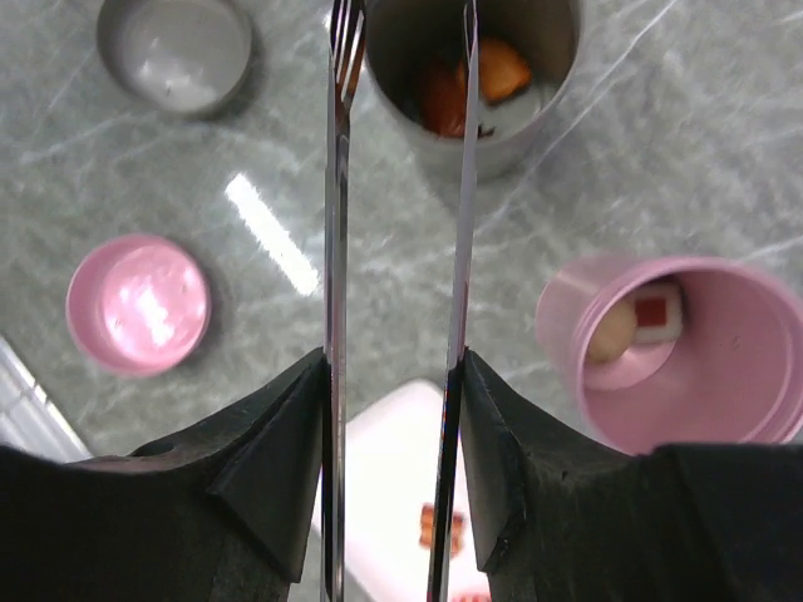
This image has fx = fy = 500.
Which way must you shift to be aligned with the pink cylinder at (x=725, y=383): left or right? right
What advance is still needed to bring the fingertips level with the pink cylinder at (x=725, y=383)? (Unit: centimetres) 6
